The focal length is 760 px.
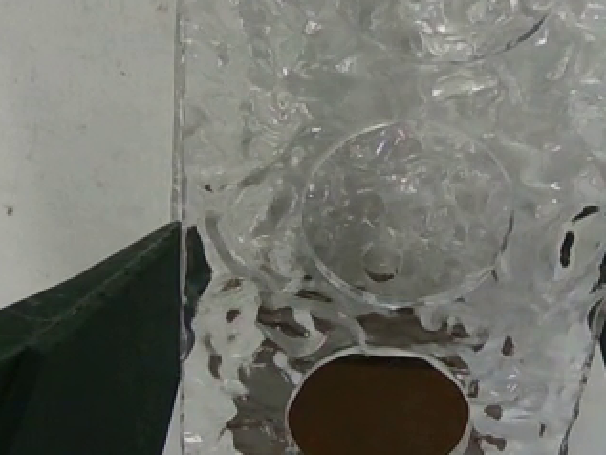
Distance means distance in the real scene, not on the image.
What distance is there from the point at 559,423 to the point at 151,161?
119 mm

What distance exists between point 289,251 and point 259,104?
26mm

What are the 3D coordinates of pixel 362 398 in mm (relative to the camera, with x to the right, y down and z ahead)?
(11, 31, 142)

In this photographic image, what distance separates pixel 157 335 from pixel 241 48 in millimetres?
52

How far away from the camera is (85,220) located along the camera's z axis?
21.1 cm

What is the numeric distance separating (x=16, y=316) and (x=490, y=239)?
71mm

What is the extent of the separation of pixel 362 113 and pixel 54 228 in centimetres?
12.6

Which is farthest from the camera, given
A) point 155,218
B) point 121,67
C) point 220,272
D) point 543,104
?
point 155,218

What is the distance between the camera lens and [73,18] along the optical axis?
0.183 metres

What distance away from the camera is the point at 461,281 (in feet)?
0.417

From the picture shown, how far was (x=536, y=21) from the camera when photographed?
0.104m

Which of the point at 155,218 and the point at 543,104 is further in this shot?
the point at 155,218

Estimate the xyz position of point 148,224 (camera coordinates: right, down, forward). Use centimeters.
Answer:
(-4.1, -0.1, 21.0)

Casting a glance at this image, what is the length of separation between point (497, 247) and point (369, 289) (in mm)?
23

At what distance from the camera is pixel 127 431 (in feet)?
0.395

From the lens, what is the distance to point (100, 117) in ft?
0.642

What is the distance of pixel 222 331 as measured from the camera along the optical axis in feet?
0.448

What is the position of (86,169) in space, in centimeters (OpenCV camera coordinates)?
(-5.5, -1.5, 20.3)

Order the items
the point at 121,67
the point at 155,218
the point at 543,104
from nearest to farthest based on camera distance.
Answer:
the point at 543,104
the point at 121,67
the point at 155,218

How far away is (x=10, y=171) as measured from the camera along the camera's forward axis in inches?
8.08

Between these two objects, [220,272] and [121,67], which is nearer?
[220,272]

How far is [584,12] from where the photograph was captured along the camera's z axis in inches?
4.05

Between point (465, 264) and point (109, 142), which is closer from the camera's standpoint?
point (465, 264)
